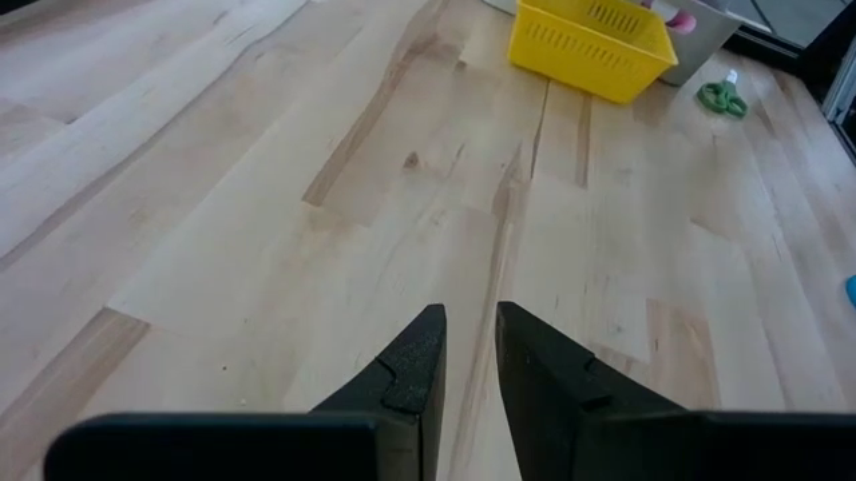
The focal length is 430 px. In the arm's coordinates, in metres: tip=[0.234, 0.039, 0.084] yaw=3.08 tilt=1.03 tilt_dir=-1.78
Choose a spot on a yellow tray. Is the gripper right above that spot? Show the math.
Yellow tray: pixel (593, 42)
Spot straight below the gripper: (398, 428)
Offset right in the picture ≈ 0.146 m
Offset up in the picture ≈ 0.316 m
Picture right, in the arm's axes = (cos(yaw), sin(yaw)) = (cos(3.08), sin(3.08)) = (-0.998, 0.062)
Picture up, in the arm's axes = (-sin(yaw), cos(yaw)) = (-0.062, -0.998)
Move = offset right × picture right + offset up × picture up = 0.146 × (-0.998, 0.062) + 0.316 × (-0.062, -0.998) = (-0.165, -0.306) m
Target = tip + move = (0.234, 0.039) + (-0.165, -0.306) = (0.069, -0.267) m
Distance to move = √((-0.165)² + (-0.306)²) = 0.348 m
Lined up (within 0.02 m)? 0.348 ≥ 0.02, so no
